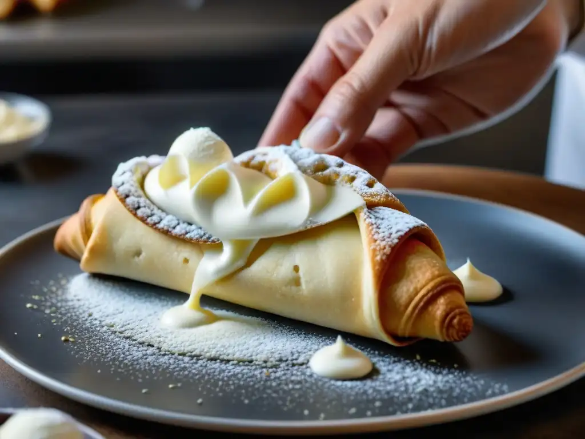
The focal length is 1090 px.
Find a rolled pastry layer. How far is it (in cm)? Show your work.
Position in the image: (294, 269)
Edge pixels: (57, 234), (464, 298)
Apparent size = √((464 − 57)² + (298 − 234)²) = 412 px
Actual size ≈ 16.3 cm
Distance from the camera = focal length × actual size / apparent size = 1090 × 16.3 / 412 = 43.1 cm
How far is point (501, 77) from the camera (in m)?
0.622
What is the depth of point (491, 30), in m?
0.534
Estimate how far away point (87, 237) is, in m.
0.479
